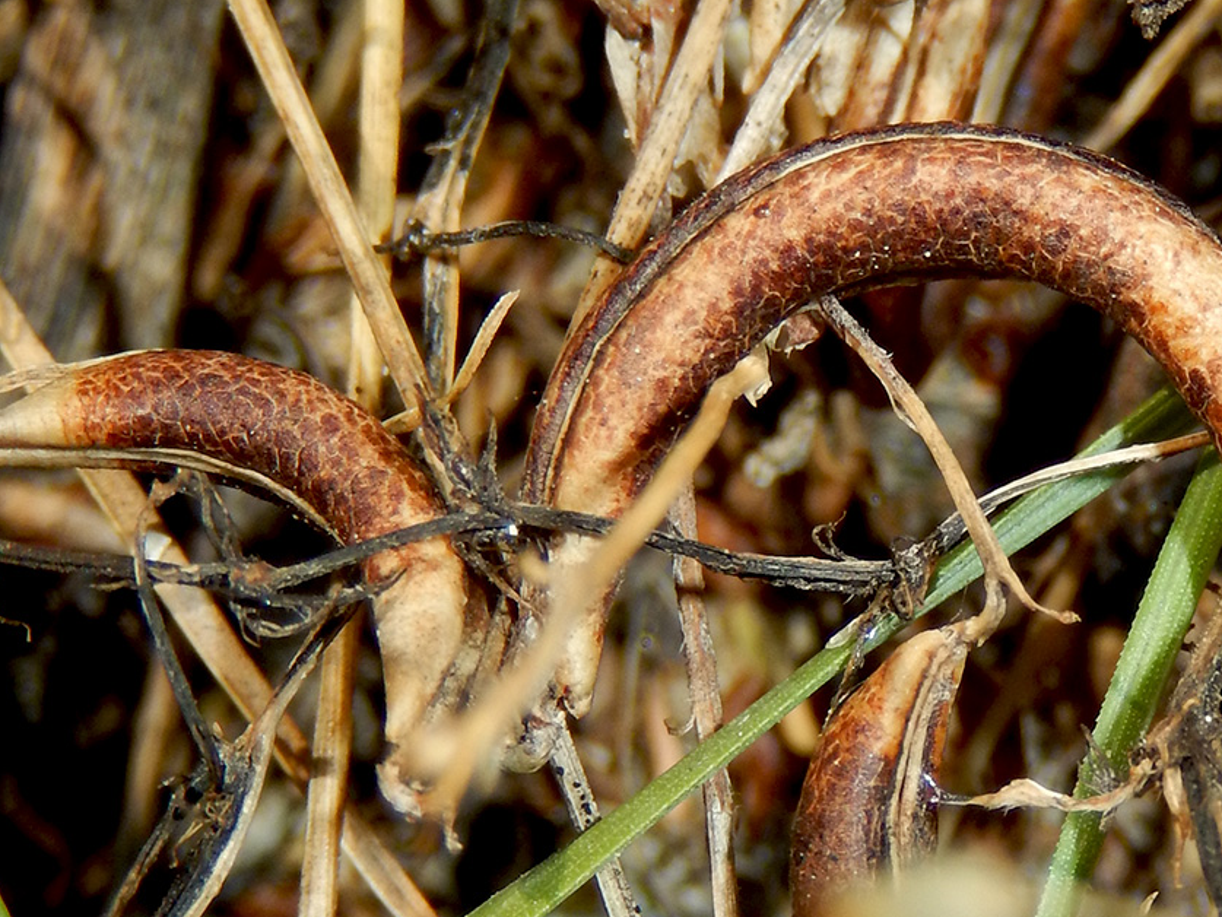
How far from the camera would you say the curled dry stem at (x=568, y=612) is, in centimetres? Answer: 3.4 centimetres
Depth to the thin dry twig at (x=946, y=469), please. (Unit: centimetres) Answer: 4.5 centimetres
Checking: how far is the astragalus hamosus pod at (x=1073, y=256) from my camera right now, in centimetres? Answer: 4.4 centimetres
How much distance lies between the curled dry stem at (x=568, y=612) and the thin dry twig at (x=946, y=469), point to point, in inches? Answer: 0.6 inches
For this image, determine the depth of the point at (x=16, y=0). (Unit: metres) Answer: 0.059 metres
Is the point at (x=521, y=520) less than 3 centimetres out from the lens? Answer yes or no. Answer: no
